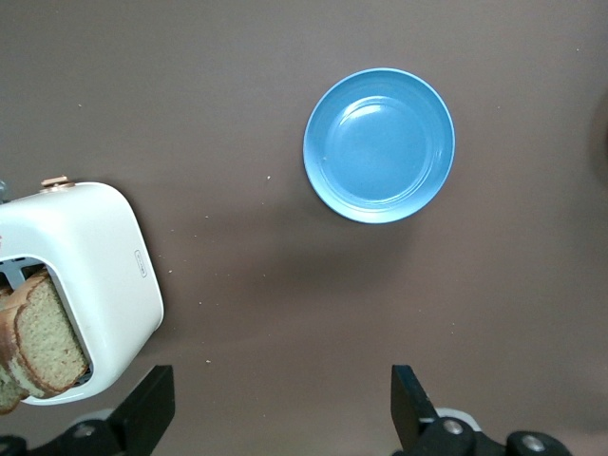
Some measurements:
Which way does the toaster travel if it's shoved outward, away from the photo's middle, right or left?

left

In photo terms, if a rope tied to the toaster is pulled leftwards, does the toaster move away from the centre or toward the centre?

away from the centre

